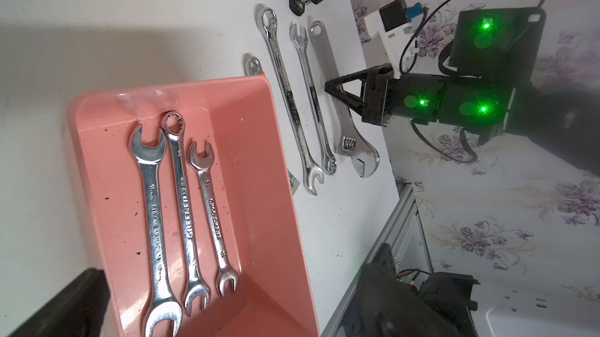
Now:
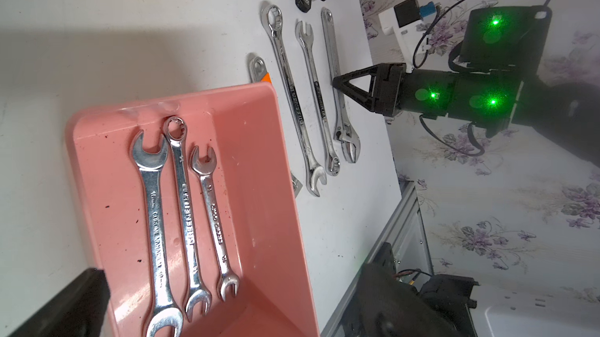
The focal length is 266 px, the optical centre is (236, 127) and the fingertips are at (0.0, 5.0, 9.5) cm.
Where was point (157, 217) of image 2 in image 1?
[155, 210]
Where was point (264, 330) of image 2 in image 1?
[264, 325]
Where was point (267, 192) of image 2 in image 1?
[264, 188]
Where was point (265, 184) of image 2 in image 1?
[262, 180]
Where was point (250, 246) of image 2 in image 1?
[249, 242]
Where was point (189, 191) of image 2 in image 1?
[187, 185]
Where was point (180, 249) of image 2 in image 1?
[179, 243]
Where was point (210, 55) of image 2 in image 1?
[207, 54]
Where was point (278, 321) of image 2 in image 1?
[278, 317]
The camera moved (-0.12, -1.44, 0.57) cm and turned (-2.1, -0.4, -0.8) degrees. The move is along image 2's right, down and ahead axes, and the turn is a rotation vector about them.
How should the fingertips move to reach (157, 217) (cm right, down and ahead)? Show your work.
In image 1: (155, 210)
Lens distortion: small
Corrected for the turn = (155, 210) rotated by (2.1, 0.4, 0.8) degrees = (157, 198)
Disparity in y = 198 − 217 = -19 px
Pixels from centre = 198 − 127 = 71 px
Depth = (focal length × move down − pixels from centre × move ahead) ÷ disparity = (266 × (-1.44) − 71 × 0.57) ÷ (-19) = (-383.04 − 40.47) ÷ (-19) = -423.51 ÷ (-19) = 22.3 cm
Right of the camera ≈ -6.7 cm
Down from the camera ≈ 7.1 cm
From the fingertips = (right, down, depth) − fingertips = (-6.7, 7.1, 22.3) − (0.0, 5.0, 9.5) = (-6.7, 2.1, 12.8) cm
Between the fingers? no
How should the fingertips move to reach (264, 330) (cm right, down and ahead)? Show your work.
In image 1: (264, 325)
Lens distortion: small
Corrected for the turn = (264, 325) rotated by (2.1, 0.4, 0.8) degrees = (262, 311)
Disparity in y = 311 − 330 = -19 px
Pixels from centre = 311 − 127 = 184 px
Depth = (focal length × move down − pixels from centre × move ahead) ÷ disparity = (266 × (-1.44) − 184 × 0.57) ÷ (-19) = (-383.04 − 104.88) ÷ (-19) = -487.92 ÷ (-19) = 25.7 cm
Right of the camera ≈ 2.7 cm
Down from the camera ≈ 18.4 cm
From the fingertips = (right, down, depth) − fingertips = (2.7, 18.4, 25.7) − (0.0, 5.0, 9.5) = (2.7, 13.4, 16.2) cm
Between the fingers? no
